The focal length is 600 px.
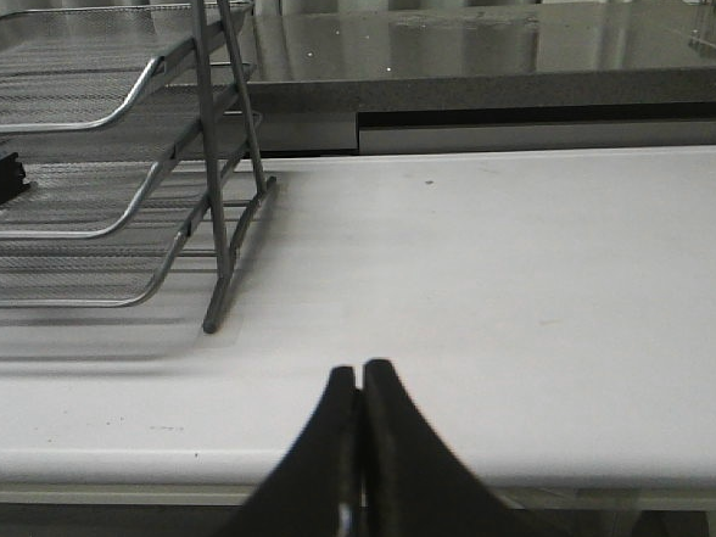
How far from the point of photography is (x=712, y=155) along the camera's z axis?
0.69 metres

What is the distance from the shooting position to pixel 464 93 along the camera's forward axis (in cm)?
69.9

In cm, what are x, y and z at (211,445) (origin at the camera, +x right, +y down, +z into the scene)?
(-8.4, 10.1, 35.1)

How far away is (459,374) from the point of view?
391mm

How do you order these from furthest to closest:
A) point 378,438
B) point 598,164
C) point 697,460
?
point 598,164 → point 697,460 → point 378,438

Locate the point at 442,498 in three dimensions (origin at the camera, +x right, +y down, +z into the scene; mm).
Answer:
(10, 26, 70)

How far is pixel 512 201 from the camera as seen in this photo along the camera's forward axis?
2.012ft

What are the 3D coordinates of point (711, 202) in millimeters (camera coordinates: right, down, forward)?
(346, -65, 591)

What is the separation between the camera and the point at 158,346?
1.409ft

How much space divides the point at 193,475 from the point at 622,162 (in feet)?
1.89

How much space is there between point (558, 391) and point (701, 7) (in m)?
0.99

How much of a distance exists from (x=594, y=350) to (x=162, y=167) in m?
0.31

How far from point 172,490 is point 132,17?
0.51m

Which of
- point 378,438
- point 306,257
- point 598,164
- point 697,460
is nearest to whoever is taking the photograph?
point 378,438

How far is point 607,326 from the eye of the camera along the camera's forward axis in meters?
0.43

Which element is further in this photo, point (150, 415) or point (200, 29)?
point (200, 29)

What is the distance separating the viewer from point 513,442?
34.2 cm

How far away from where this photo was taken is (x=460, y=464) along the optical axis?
7.7 centimetres

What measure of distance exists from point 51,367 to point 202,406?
4.75 inches

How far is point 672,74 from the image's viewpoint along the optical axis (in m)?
0.68

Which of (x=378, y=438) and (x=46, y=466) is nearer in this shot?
(x=378, y=438)

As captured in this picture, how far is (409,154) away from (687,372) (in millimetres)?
443

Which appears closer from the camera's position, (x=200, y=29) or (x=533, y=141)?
(x=200, y=29)
